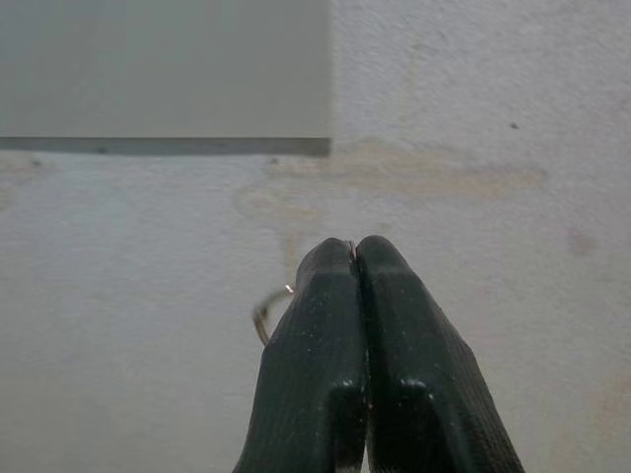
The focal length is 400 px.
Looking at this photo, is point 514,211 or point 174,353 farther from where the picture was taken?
Point 174,353
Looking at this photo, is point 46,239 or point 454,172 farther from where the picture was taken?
Point 46,239
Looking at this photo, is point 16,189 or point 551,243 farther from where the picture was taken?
Point 16,189
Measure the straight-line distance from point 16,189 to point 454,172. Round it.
~24cm
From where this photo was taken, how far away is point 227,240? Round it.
~22cm
